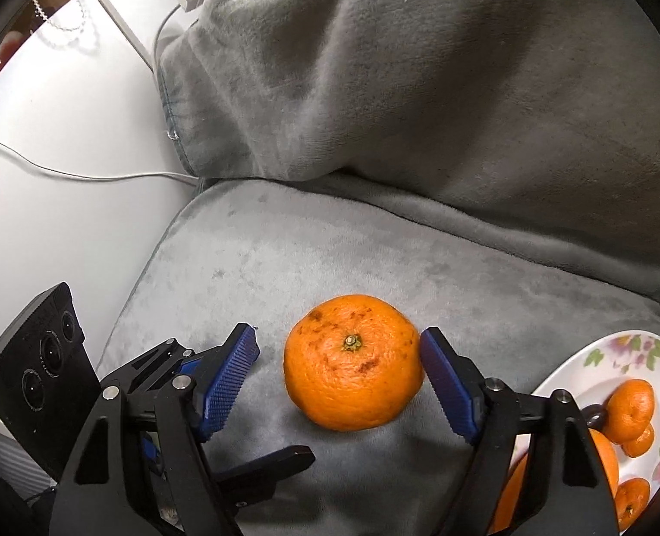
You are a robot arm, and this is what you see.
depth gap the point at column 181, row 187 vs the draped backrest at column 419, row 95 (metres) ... 0.222
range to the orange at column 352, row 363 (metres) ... 0.108
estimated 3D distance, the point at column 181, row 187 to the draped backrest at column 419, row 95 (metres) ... 0.341
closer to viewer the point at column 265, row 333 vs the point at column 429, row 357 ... point at column 429, row 357
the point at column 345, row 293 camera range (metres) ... 0.182
